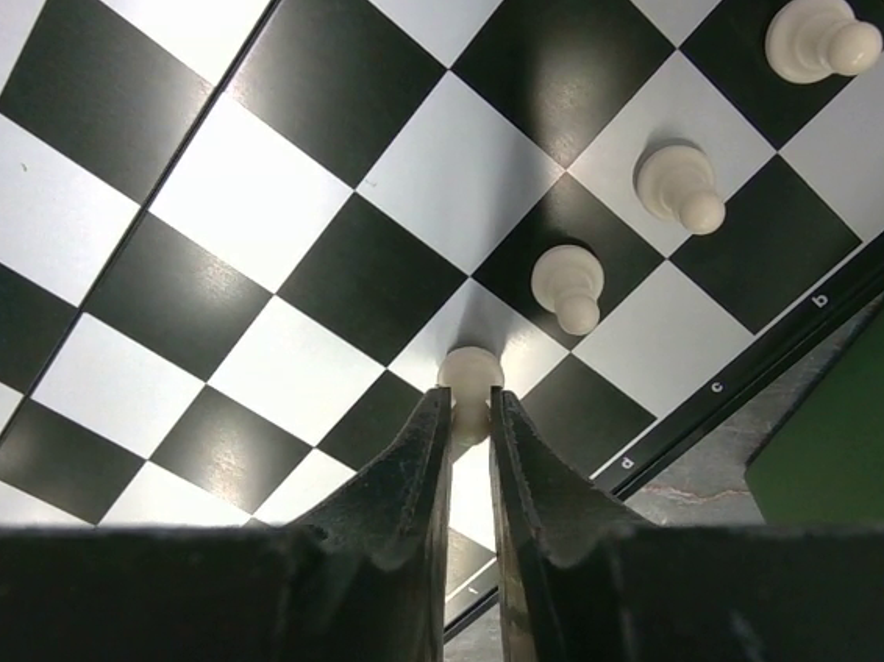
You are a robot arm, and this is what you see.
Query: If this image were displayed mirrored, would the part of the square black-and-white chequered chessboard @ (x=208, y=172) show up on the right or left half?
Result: right
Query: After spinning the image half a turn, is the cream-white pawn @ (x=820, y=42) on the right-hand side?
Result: no
